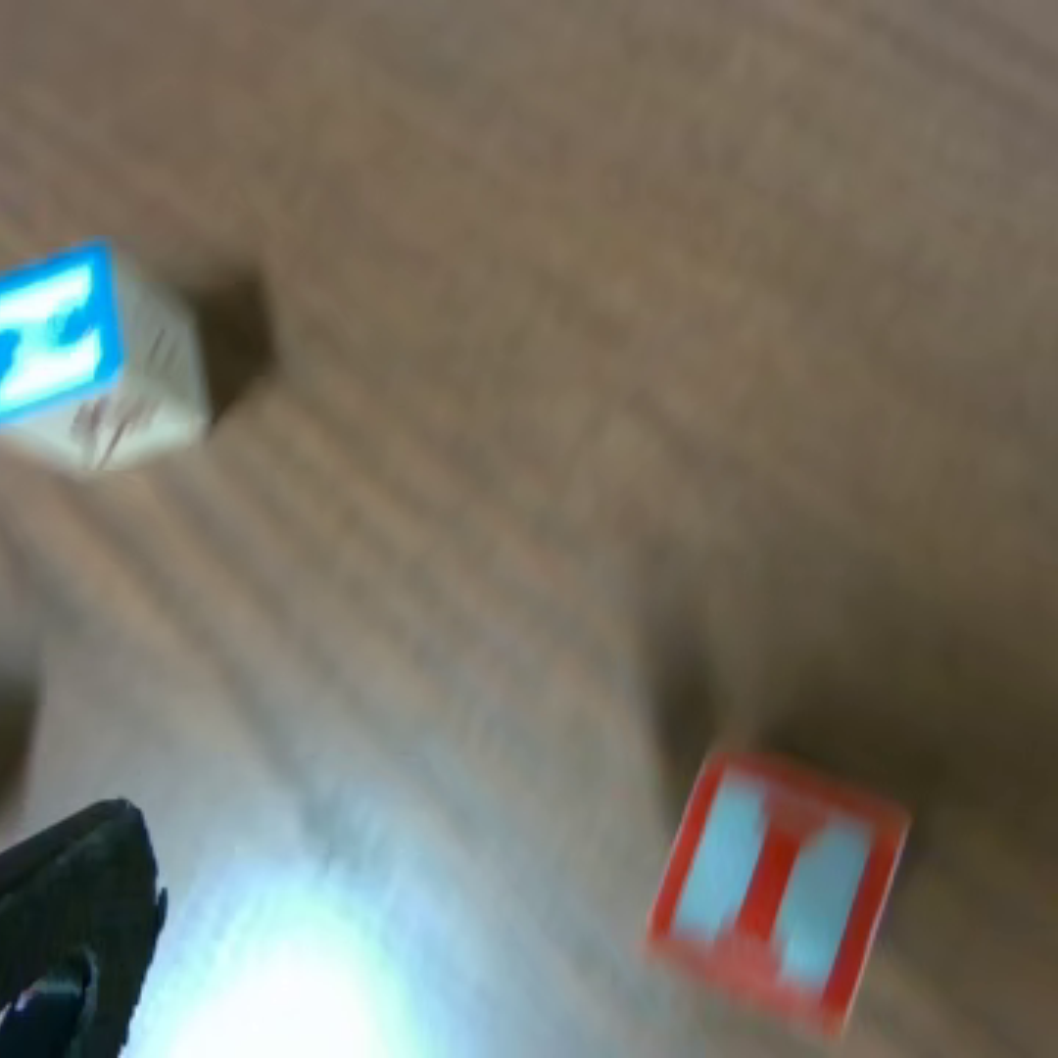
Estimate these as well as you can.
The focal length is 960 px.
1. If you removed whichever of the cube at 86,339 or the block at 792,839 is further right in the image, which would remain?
the cube
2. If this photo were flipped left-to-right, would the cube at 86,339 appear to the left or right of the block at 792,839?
right
